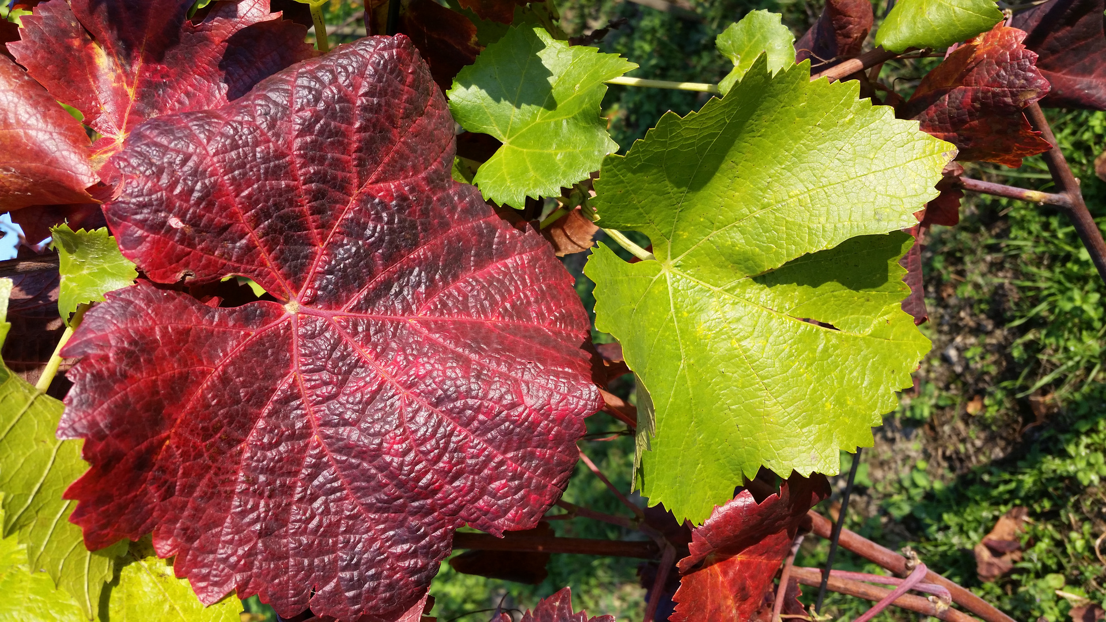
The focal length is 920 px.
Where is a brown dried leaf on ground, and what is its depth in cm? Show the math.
Position in the image: (1001, 546)
Endpoints: (982, 580), (1023, 507)
Span in the image = sqrt((1023 - 982)^2 + (580 - 507)^2) = 84 px
True span: about 5.3 cm
Distance from the camera = focal length * true span / span in the image = 920 * 5.3 / 84 = 58.0 cm
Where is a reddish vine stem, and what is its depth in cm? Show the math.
Position in the image: (557, 545)
Endpoints: (454, 540), (659, 549)
Span in the image = sqrt((659 - 454)^2 + (549 - 540)^2) = 205 px
True span: about 6.7 cm
Distance from the camera = focal length * true span / span in the image = 920 * 6.7 / 205 = 30.1 cm
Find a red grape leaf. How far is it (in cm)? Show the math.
Position in the image: (983, 98)
Endpoints: (960, 158), (1011, 28)
Span in the image = sqrt((1011 - 960)^2 + (158 - 28)^2) = 140 px
True span: about 4.1 cm
Distance from the camera = focal length * true span / span in the image = 920 * 4.1 / 140 = 26.9 cm
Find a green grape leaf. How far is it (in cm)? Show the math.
Position in the image: (763, 279)
Endpoints: (704, 518), (806, 63)
Span in the image = sqrt((806 - 704)^2 + (518 - 63)^2) = 466 px
True span: about 12.5 cm
Distance from the camera = focal length * true span / span in the image = 920 * 12.5 / 466 = 24.7 cm
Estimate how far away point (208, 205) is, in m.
0.209
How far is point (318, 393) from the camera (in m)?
0.218
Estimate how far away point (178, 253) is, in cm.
20.9
